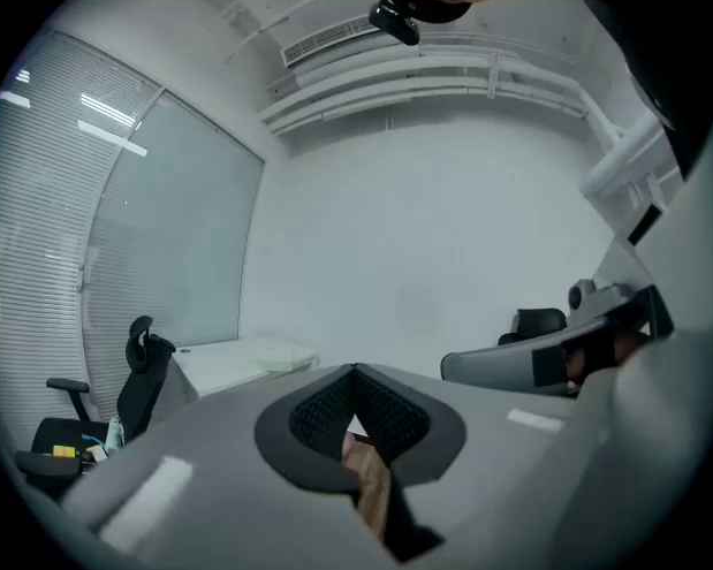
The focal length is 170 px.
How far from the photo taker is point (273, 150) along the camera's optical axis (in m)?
1.509

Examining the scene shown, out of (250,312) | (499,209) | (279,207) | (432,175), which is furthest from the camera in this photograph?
(279,207)

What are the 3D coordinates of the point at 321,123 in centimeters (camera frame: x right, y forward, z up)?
(-42.6, 164.9, 198.1)

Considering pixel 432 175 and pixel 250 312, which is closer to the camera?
pixel 432 175

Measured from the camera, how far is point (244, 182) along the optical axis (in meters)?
1.256

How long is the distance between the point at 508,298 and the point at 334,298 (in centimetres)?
117.9

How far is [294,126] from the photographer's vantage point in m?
1.343

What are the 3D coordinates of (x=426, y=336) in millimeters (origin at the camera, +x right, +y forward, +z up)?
(442, 1028, -328)

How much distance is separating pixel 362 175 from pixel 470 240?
1.004 m

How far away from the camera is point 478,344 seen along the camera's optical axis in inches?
36.07

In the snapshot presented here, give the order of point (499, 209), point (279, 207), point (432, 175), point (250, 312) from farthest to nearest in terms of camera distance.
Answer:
point (279, 207)
point (250, 312)
point (432, 175)
point (499, 209)

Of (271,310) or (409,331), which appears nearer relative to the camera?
(409,331)

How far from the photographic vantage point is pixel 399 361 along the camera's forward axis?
106.2 centimetres

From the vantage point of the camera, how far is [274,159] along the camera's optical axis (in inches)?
60.56

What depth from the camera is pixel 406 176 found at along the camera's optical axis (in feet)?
3.950

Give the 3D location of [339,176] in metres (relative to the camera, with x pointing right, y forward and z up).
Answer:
(-0.156, 1.408, 0.975)

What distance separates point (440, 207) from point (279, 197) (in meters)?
1.543

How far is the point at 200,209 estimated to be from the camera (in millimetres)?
921

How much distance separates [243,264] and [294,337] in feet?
2.450

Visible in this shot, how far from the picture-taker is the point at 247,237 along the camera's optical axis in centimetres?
133.1

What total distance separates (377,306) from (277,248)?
1072mm

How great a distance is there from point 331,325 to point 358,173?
50.55 inches
